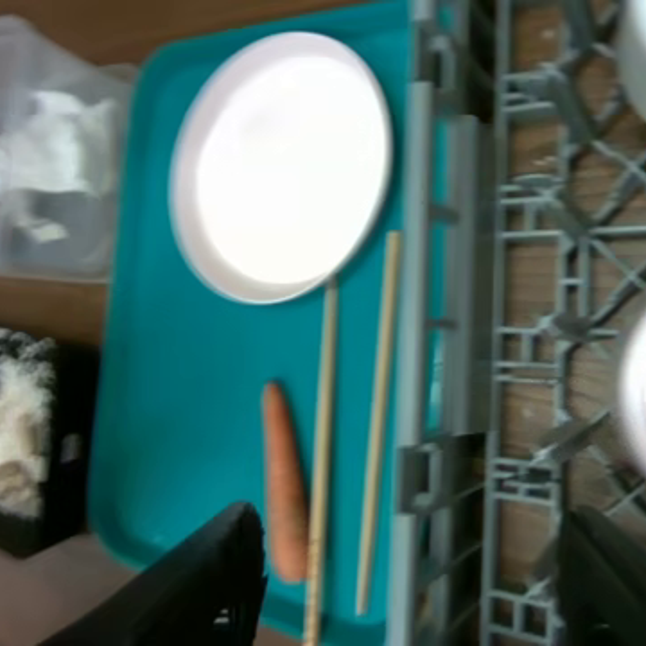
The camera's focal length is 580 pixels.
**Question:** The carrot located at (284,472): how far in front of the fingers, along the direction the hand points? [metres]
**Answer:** 0.229 metres

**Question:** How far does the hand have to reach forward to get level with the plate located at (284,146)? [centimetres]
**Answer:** 35.4 centimetres

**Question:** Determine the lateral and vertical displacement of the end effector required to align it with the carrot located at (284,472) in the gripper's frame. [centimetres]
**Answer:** 8.2 centimetres left; 17.4 centimetres down

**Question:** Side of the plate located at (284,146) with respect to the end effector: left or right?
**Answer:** left

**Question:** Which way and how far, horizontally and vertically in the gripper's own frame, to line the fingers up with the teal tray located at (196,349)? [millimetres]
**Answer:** 165 millimetres left; 133 millimetres down

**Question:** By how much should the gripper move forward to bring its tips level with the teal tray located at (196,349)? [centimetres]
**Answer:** 32.3 centimetres

